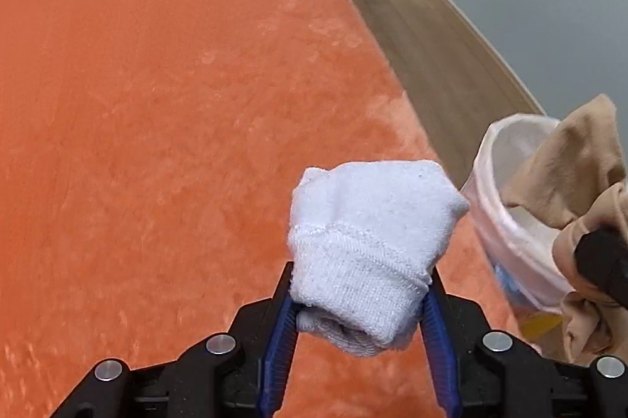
(1) Of the tan stocking and the orange bed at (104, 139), which sits deeper in the scene?
Solution: the orange bed
(2) What's the minimum gripper opening that fits around the rolled white sock?
Solution: about 4.5 cm
(3) How far apart, point to point, are the orange bed and the rolled white sock at (370, 244)?
Solution: about 38.9 cm
